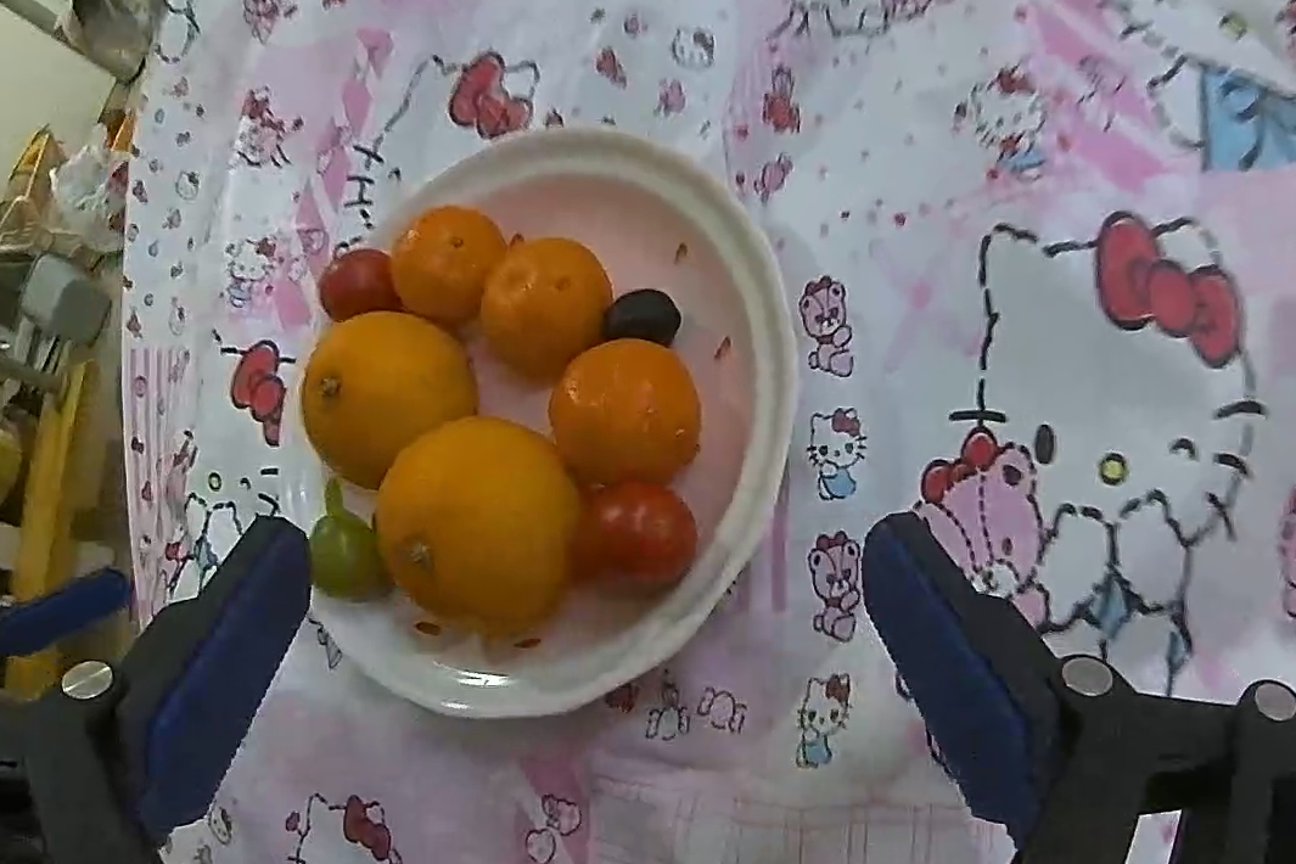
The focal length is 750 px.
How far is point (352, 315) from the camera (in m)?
0.269
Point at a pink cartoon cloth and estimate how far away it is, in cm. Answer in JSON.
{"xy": [1103, 117], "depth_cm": 17.3}
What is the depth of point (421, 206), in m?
0.286
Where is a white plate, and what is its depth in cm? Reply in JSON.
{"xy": [763, 312], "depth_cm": 20.3}
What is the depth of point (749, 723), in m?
0.176
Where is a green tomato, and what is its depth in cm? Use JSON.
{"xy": [346, 553], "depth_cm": 23.0}
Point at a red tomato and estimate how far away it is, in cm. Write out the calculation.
Position in the image: (635, 536)
Edges: (580, 528), (698, 536)
Apparent size = sqrt((698 - 580)^2 + (536 - 528)^2) = 118 px
Real size ≈ 3.1 cm
Depth = focal length * real size / apparent size = 750 * 3.1 / 118 = 19.7 cm
